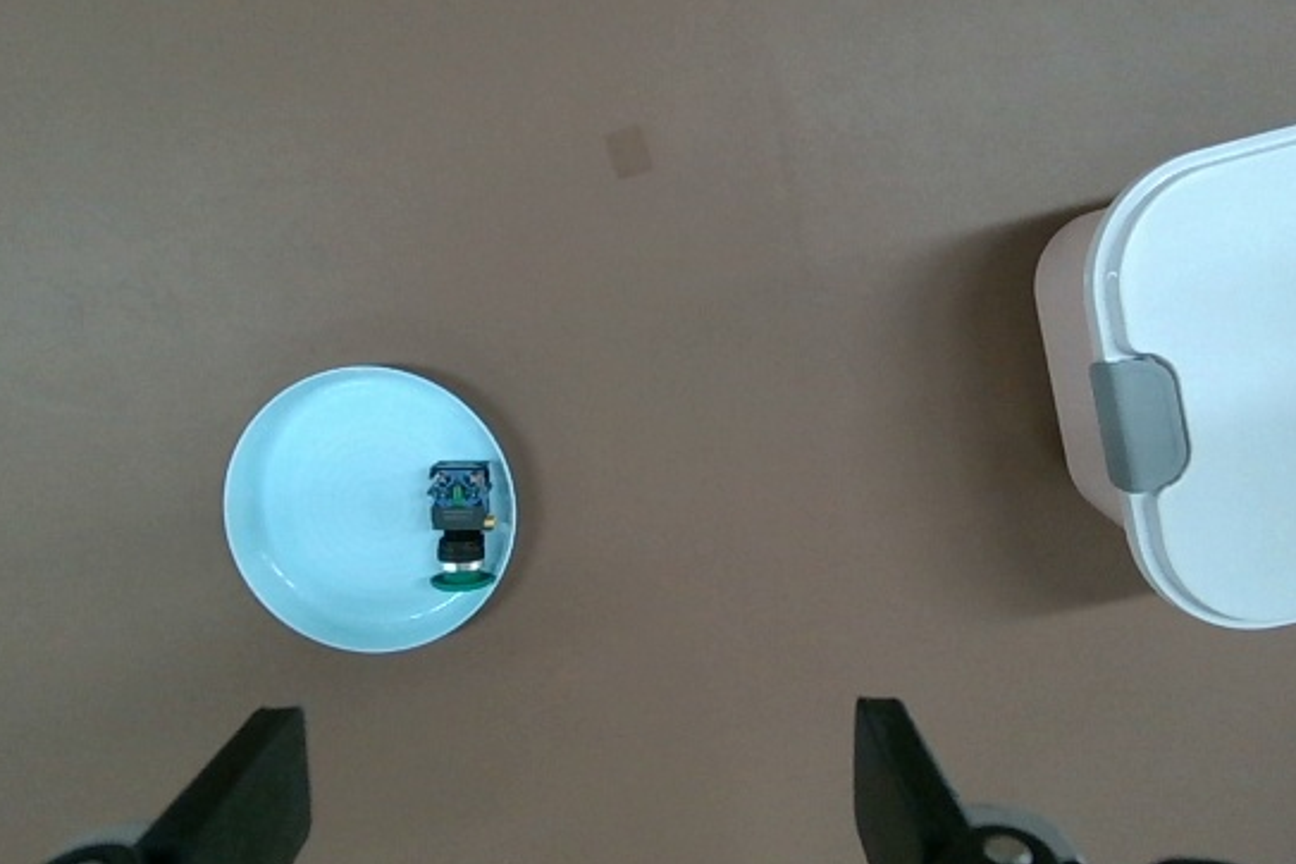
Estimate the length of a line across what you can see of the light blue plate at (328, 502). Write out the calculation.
True size ≈ 18.2 cm
Edges: (369, 368), (369, 650)
Apparent size = 650 - 368 = 282 px
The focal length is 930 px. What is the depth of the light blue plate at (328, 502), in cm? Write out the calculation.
Depth = focal length · true size / apparent size = 930 · 18.2 / 282 = 60.0 cm
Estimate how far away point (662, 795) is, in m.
0.619
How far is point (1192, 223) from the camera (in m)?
0.427
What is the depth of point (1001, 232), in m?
0.578
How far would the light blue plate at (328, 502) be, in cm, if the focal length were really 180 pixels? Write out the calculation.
Depth = focal length · true size / apparent size = 180 · 18.2 / 282 = 11.6 cm
